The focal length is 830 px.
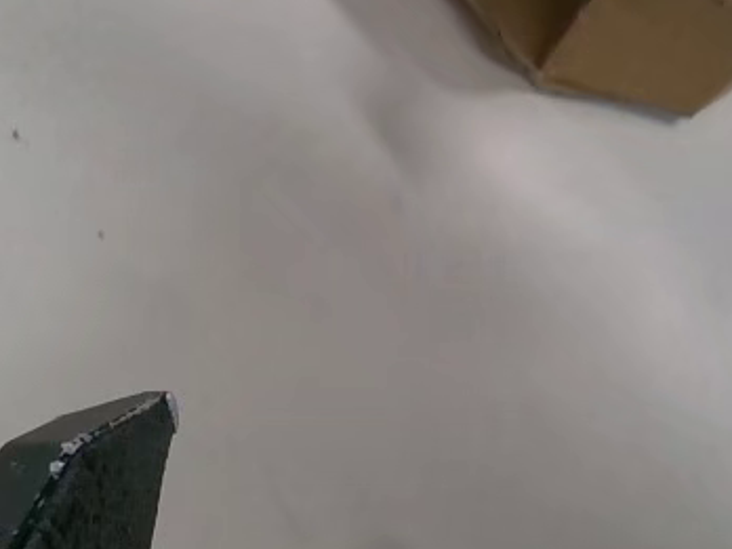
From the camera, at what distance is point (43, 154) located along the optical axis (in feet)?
0.439

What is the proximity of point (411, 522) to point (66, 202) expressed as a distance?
0.236 ft

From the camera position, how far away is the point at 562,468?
133mm

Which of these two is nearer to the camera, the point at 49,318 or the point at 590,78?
the point at 49,318

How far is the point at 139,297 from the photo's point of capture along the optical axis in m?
0.126

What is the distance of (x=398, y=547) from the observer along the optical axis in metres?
0.117

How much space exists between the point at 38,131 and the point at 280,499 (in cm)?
7.0

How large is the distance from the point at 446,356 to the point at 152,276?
49 mm

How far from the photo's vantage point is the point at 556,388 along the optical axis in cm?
14.2

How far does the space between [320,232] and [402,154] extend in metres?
0.026

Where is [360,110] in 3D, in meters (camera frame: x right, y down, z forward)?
(-0.001, -0.031, 0.161)

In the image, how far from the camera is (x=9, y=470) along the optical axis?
0.232 ft

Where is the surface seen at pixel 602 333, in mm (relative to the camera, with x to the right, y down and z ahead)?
(44, 11, 152)

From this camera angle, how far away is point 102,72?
5.69 inches

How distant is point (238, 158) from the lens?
0.476 ft

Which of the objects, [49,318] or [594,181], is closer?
[49,318]

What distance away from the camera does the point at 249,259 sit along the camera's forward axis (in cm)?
13.5

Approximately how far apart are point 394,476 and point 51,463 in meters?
0.063

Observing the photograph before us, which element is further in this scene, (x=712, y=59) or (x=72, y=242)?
(x=712, y=59)

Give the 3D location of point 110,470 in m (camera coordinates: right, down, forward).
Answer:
(-0.024, 0.019, 0.078)

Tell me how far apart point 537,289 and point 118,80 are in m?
0.082
